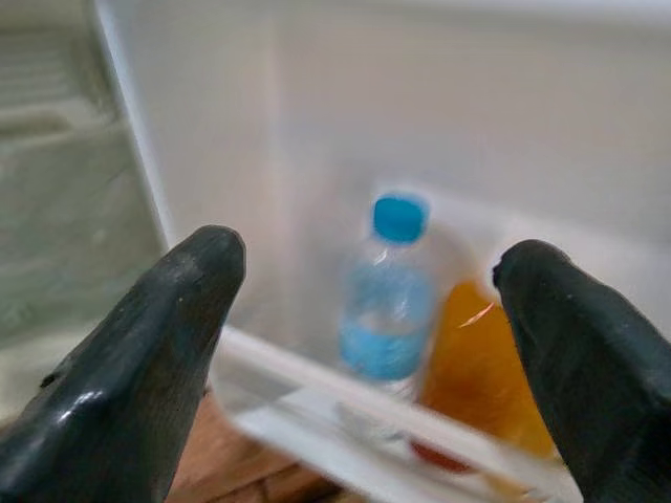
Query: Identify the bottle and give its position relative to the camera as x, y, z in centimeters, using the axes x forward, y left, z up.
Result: (22.3, -2.8, -2.2)
